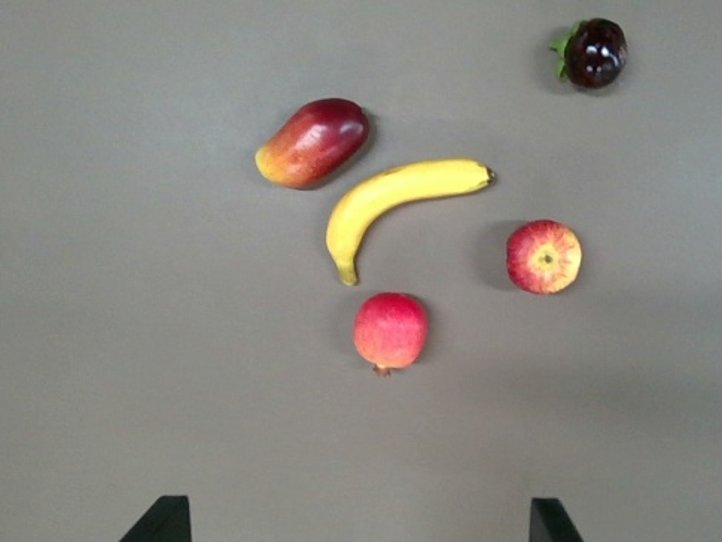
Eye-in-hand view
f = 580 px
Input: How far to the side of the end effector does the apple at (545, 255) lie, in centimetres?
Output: 15.2 cm to the right.
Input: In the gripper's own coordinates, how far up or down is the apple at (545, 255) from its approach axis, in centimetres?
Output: 8.0 cm up.
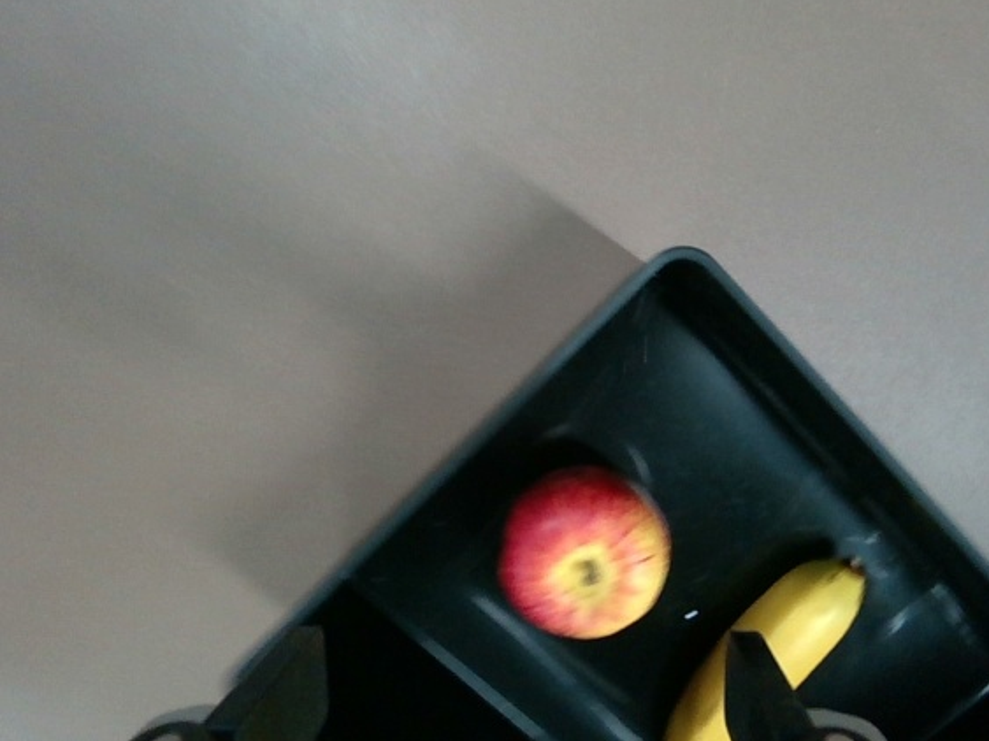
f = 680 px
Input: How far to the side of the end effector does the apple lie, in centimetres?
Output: 1.8 cm to the right.
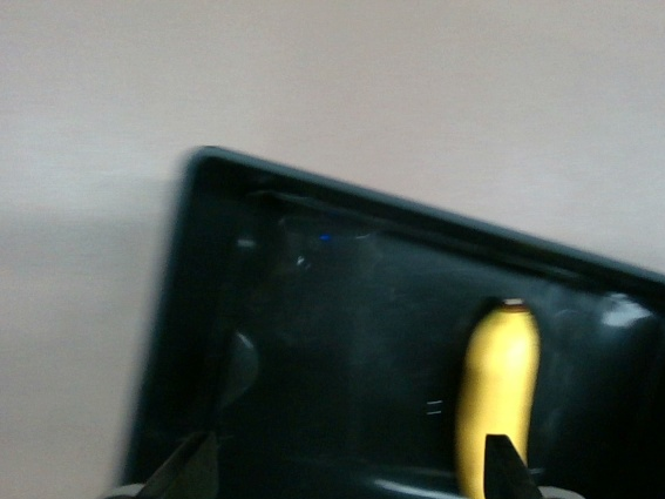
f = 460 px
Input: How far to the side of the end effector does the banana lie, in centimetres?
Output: 8.1 cm to the right.
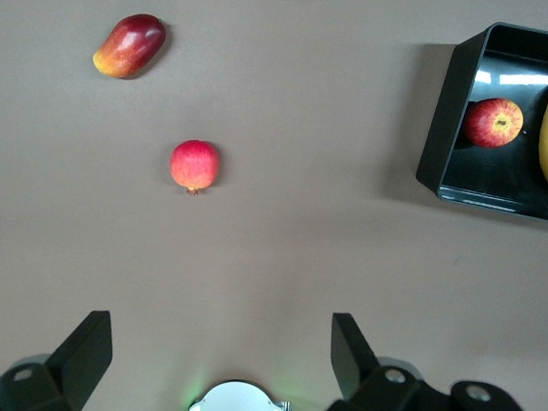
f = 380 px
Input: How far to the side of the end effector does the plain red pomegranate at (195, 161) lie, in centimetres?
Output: 6.5 cm to the left.
